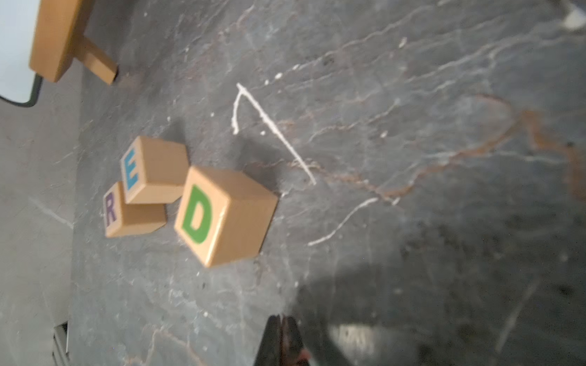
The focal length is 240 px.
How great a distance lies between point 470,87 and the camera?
0.069 meters

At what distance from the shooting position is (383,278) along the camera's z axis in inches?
3.12

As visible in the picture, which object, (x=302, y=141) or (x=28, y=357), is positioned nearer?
(x=302, y=141)

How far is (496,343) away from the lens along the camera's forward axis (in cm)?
6.2

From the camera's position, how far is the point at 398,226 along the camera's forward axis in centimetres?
7.7

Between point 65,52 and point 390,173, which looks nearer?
point 390,173

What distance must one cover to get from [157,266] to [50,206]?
360 mm

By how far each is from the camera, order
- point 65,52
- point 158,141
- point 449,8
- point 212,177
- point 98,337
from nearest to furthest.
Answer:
point 449,8
point 212,177
point 158,141
point 65,52
point 98,337

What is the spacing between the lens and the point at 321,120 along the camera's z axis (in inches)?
3.80

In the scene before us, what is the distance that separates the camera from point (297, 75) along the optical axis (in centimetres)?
10.4

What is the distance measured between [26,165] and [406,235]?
52.7 cm

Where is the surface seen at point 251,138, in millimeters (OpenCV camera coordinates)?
(-21, -21, 119)

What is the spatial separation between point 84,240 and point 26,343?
260 millimetres

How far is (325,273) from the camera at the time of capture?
0.092m

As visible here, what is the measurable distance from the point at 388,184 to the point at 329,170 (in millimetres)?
23

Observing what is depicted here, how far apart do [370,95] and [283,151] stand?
42 mm

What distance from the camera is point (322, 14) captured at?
0.098 metres

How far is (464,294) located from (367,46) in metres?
0.080

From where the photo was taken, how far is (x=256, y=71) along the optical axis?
0.120 meters

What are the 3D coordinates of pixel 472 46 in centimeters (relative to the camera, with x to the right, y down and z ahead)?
(5.0, -3.6, 6.9)

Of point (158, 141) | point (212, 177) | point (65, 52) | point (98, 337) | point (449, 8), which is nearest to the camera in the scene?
point (449, 8)

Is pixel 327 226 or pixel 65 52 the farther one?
pixel 65 52

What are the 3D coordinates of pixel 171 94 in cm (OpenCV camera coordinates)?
(-8.8, -5.9, 17.0)
